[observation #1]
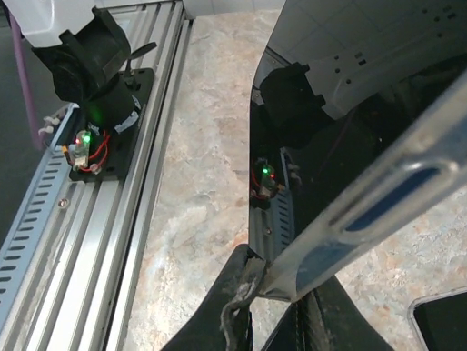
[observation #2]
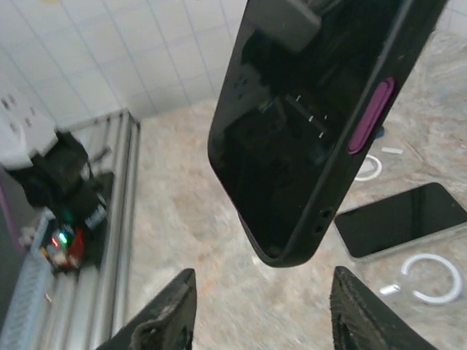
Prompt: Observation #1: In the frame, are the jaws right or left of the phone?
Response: left

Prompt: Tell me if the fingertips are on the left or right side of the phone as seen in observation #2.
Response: left

